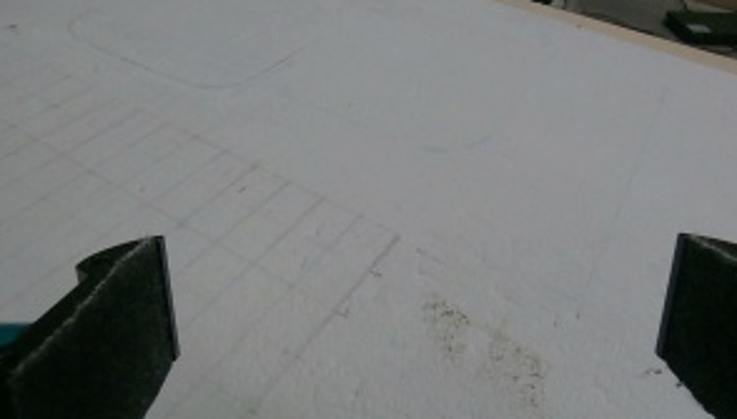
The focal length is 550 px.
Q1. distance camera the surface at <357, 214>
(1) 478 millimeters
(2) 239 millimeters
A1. 2

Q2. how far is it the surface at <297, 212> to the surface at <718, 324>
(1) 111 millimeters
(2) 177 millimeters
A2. 2

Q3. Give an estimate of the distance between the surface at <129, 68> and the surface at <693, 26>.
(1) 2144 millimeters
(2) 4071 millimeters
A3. 1

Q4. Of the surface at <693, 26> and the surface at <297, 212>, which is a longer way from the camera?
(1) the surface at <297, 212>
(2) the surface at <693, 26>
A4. 2

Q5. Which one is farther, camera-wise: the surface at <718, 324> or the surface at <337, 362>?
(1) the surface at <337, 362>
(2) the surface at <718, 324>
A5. 1

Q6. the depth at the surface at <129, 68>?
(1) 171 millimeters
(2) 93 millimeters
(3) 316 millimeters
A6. 3

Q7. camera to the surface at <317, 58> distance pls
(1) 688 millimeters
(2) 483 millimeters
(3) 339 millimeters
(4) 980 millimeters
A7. 3

